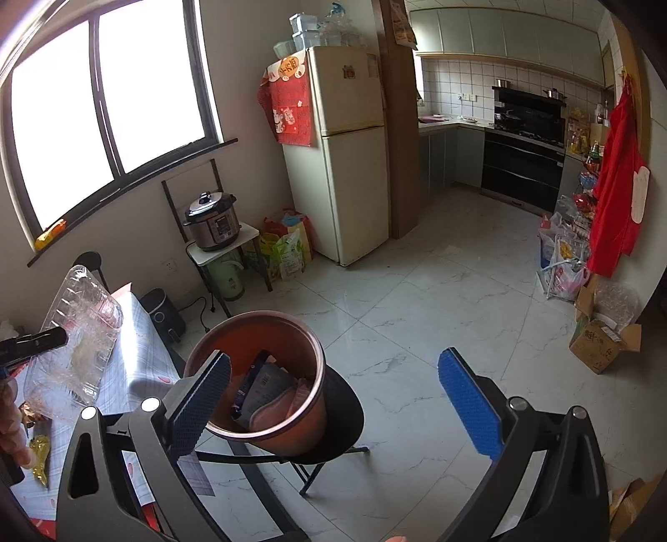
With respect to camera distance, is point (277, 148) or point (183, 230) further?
point (277, 148)

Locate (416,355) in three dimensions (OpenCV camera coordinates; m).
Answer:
(0.398, 0.368, 1.134)

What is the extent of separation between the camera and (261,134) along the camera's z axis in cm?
148.6

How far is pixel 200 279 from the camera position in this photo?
5.389ft

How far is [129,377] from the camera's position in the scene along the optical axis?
1.001 ft

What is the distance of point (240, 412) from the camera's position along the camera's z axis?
1.380 ft

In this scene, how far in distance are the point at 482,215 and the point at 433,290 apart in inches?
48.31

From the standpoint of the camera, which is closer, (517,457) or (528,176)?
(517,457)

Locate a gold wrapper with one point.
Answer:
(40, 459)

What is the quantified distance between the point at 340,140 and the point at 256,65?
84.9 centimetres

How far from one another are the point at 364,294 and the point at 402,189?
0.809 meters

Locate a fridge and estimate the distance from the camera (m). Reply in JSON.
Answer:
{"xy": [346, 175], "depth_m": 1.353}

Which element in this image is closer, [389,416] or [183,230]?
[389,416]

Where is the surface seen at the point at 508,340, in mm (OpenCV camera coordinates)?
(919, 331, 1081)

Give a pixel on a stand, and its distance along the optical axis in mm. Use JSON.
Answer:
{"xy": [248, 235], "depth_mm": 1347}

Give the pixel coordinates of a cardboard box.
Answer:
[600,342]

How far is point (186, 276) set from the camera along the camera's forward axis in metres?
1.554

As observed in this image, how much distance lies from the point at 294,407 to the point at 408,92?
1.809 metres

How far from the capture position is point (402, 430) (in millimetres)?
867

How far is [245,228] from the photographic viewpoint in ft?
4.640

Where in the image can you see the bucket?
(300,421)

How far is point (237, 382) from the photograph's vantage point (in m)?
0.492
